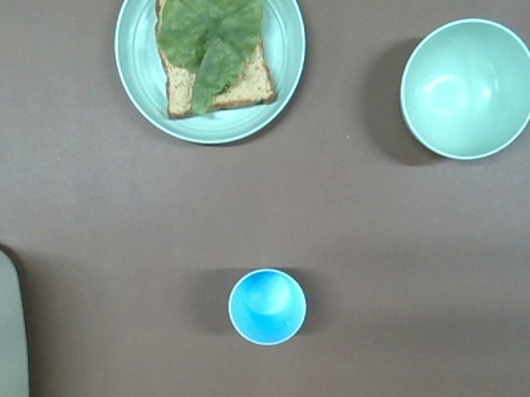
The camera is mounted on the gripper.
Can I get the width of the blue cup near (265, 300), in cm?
roughly 8.4 cm
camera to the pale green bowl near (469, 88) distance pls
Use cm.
roughly 55.0 cm
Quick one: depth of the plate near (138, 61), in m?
roughly 0.551 m
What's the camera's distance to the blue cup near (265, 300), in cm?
roughly 58.9 cm
